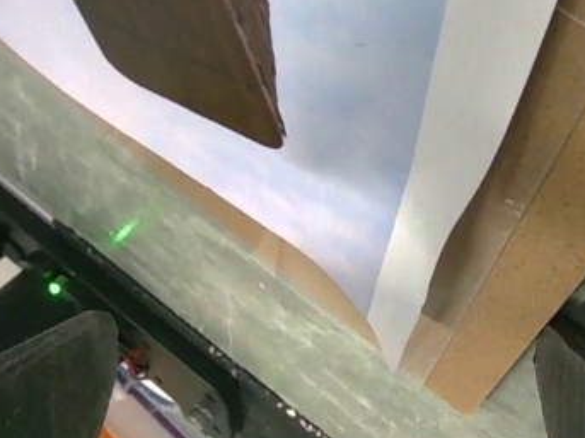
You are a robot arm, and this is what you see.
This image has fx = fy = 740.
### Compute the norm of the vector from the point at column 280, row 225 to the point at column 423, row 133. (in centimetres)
Around 7.1 centimetres, point to point.

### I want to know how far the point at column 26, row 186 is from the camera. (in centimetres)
35.9 centimetres.

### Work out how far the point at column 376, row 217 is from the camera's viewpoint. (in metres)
Roughly 0.162 metres.

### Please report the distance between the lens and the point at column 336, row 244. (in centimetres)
Depth: 18.1 centimetres.

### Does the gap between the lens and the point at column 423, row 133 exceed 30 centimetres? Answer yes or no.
no

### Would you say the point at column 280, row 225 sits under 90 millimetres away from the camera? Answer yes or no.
no

